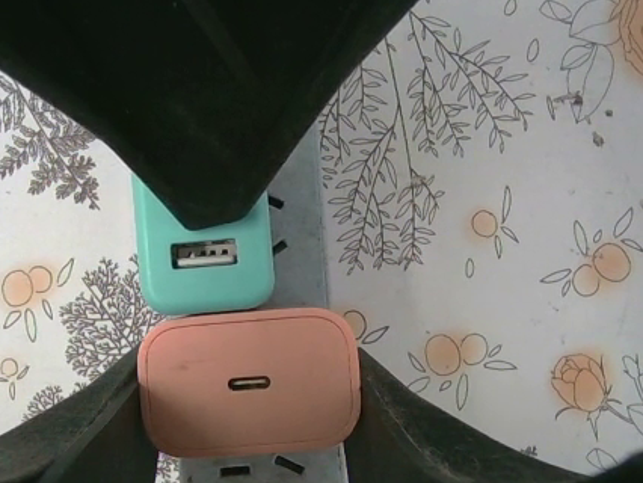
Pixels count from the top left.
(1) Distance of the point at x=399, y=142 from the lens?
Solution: 19.2 cm.
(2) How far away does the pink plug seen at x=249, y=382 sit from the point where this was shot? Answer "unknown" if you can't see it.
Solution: 11.1 cm.
